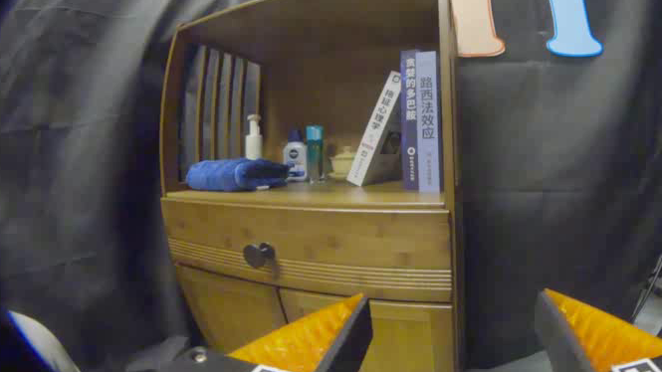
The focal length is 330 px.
In camera coordinates, the surface at 556,47 has a depth of 61 cm.
The actual distance between the folded blue towel at 236,174 and the surface at 476,118 is close to 57 cm.
The range from the camera to the surface at 637,364 is 5 cm.
The photo places the cabinet at 313,301 at a depth of 48 cm.
The folded blue towel at 236,174 has a depth from the camera of 60 cm.
